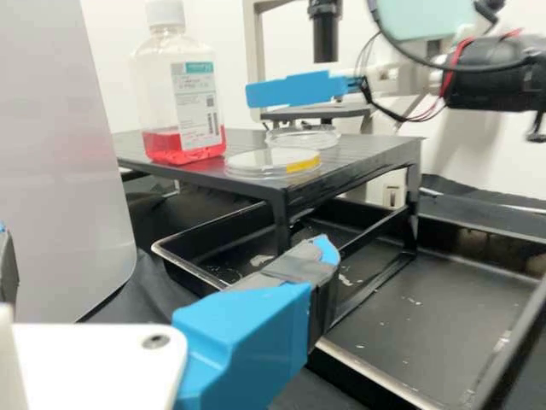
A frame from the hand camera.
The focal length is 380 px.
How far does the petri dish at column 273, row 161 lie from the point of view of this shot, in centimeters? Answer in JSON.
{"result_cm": 33.5}

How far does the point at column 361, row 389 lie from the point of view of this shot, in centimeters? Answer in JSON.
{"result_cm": 27.4}

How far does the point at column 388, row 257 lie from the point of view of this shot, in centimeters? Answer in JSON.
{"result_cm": 50.1}

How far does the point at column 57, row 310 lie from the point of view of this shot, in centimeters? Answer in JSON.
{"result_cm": 38.9}

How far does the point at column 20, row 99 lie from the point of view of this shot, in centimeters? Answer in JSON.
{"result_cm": 33.5}

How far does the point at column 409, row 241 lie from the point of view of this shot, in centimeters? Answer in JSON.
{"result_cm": 50.5}

